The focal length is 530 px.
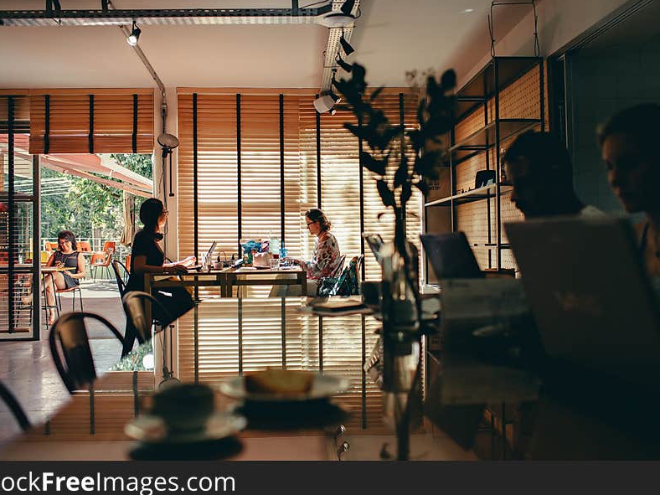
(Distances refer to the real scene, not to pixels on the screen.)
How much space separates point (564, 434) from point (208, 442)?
0.41m

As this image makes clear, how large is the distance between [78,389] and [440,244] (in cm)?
111

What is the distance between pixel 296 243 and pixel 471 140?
2.77 m

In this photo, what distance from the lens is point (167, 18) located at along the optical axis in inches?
175

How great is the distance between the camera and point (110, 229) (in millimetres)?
15534

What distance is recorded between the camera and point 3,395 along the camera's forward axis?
94 centimetres

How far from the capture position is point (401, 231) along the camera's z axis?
137 cm

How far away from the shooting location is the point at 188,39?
5269 millimetres

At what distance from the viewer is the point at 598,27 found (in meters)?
3.71

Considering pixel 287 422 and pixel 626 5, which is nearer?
pixel 287 422

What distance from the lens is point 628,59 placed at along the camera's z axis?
4.06 metres

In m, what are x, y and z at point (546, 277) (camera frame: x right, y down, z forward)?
(0.34, 0.05, 0.82)

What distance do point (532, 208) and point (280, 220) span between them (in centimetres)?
515

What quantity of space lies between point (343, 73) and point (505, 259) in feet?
9.52

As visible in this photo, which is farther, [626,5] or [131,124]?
[131,124]

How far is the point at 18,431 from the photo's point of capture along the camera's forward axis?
715 millimetres

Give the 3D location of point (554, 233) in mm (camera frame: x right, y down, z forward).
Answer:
(317, -20, 751)

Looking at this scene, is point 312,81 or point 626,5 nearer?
point 626,5

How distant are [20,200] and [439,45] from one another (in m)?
5.39

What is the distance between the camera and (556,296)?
0.82m

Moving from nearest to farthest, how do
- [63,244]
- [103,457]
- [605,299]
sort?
[103,457] < [605,299] < [63,244]

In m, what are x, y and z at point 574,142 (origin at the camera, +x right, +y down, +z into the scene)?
(1.94, -0.83, 4.19)

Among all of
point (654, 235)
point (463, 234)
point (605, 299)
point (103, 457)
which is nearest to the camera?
point (103, 457)
